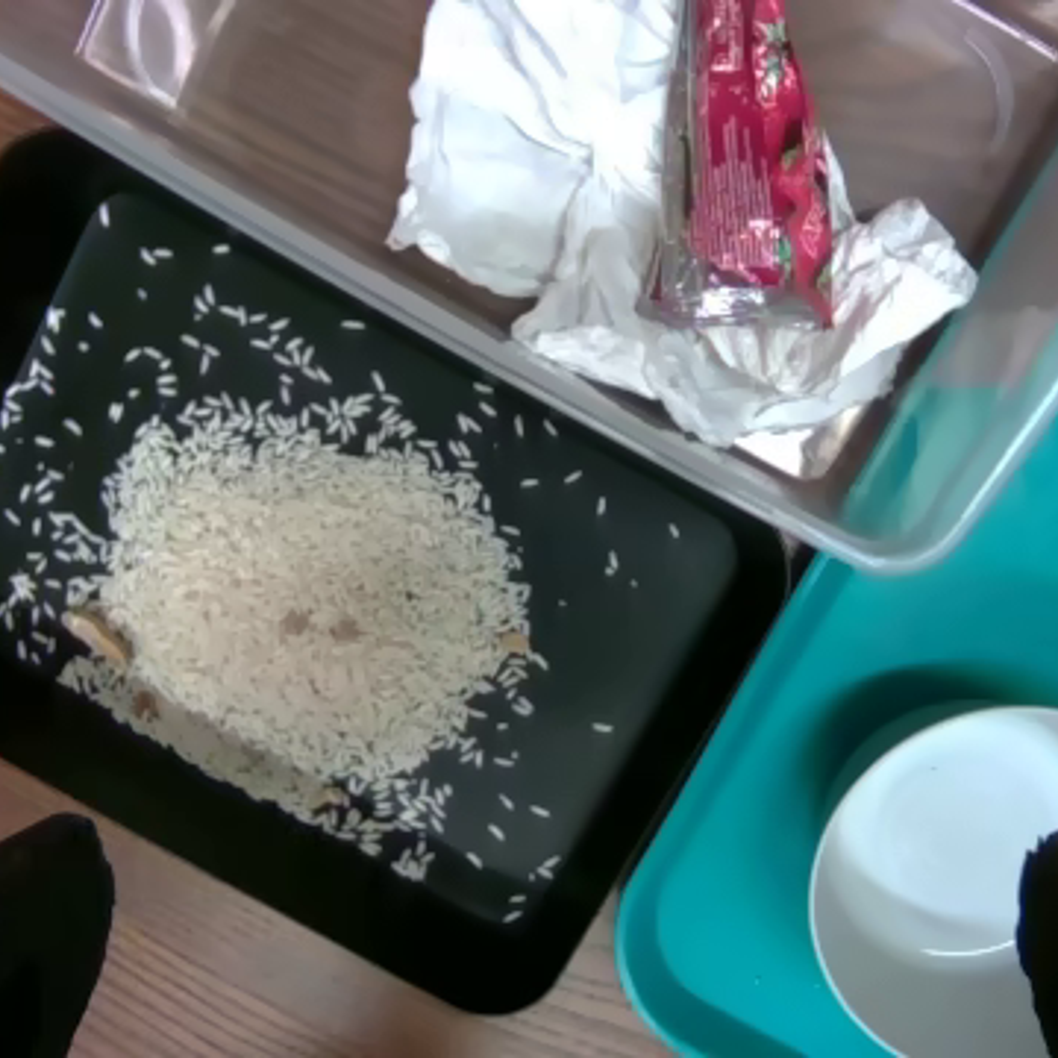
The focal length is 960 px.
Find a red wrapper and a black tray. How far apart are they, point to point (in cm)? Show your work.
Red wrapper: at (747, 239), depth ≈ 25.7 cm
Black tray: at (445, 944), depth ≈ 33.2 cm
Difference in the image plane ≈ 24.1 cm
Depth difference = 33.2 − 25.7 = 7.5 cm
Total distance = √(difference in the image plane² + depth difference²) = √(24.1² + 7.5²) = 25.2 cm
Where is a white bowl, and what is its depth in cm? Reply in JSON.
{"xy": [1015, 774], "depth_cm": 32.2}
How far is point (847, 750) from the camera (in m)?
0.326
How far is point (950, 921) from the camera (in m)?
0.330
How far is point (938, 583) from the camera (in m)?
0.318
